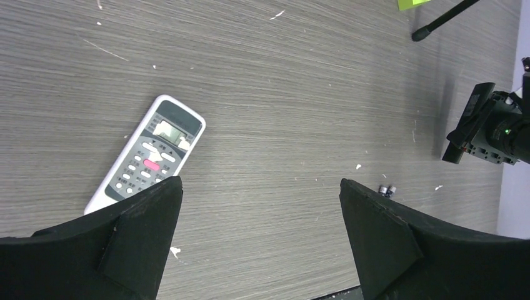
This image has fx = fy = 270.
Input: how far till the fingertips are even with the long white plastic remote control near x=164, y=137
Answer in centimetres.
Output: about 9 cm
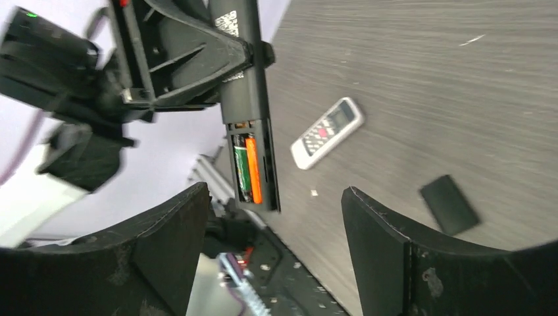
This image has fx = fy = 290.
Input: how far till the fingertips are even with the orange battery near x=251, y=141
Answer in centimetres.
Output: about 4 cm
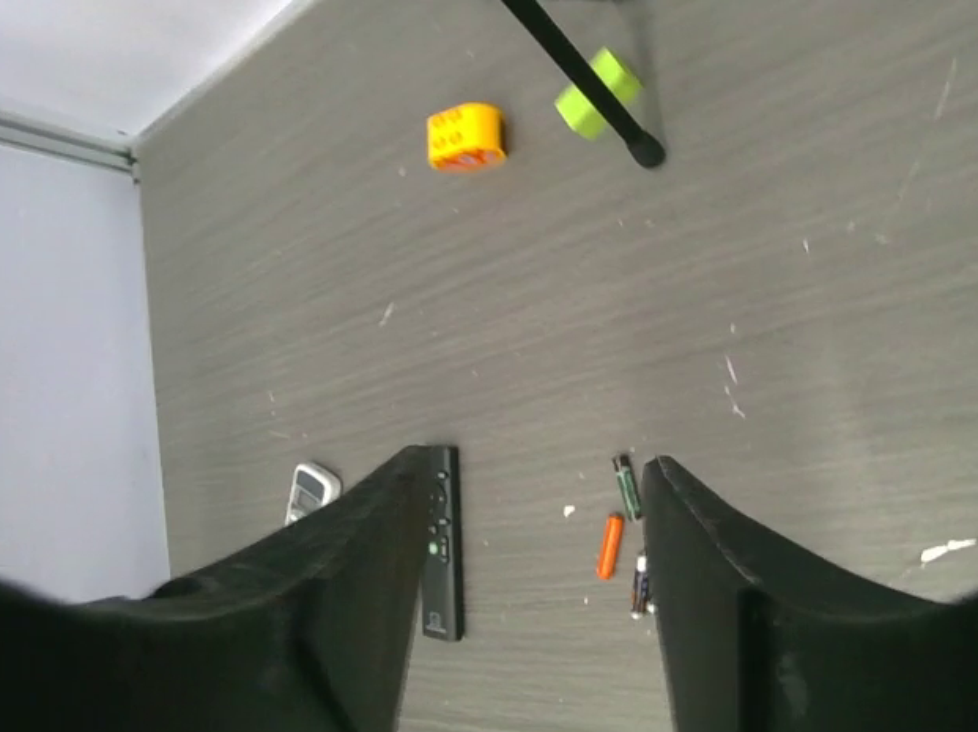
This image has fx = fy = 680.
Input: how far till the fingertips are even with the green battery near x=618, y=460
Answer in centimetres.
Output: about 17 cm
